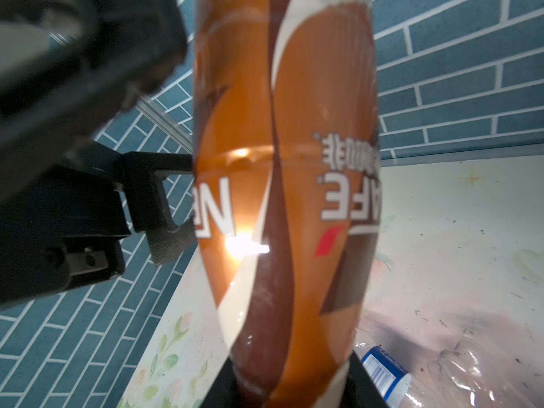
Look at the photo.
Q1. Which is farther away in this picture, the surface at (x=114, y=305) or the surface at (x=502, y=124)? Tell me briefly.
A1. The surface at (x=114, y=305), by depth.

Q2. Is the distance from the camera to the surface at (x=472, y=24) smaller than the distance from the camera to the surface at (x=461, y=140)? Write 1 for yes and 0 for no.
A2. 1

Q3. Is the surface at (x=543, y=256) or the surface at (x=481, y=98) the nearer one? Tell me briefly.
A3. The surface at (x=543, y=256), by the look of it.

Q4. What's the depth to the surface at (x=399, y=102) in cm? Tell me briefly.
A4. I'd say 36.9 centimeters.

